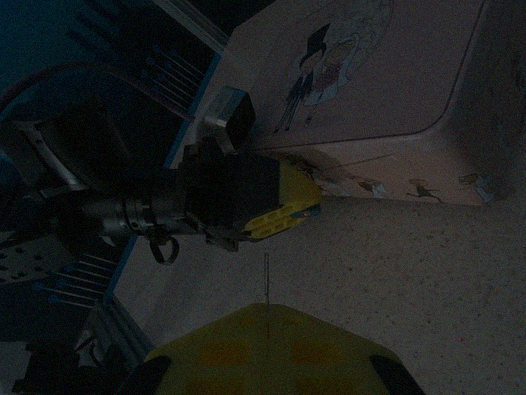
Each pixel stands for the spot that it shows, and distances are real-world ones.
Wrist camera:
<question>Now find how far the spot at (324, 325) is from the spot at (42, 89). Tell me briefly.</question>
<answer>About 797 mm apart.</answer>
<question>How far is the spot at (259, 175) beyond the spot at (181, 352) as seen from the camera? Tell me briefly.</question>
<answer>Close to 173 mm.</answer>
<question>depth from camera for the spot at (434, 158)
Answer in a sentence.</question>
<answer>I'd say 178 mm.</answer>
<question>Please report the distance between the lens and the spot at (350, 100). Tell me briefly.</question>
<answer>Around 219 mm.</answer>
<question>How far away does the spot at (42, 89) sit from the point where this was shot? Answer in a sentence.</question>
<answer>It's about 661 mm away.</answer>
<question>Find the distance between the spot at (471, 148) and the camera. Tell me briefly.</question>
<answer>Approximately 175 mm.</answer>
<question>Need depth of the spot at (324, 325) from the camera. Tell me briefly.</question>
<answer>Depth: 76 mm.</answer>
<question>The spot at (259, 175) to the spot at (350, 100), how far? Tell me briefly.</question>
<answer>About 82 mm, straight-line.</answer>
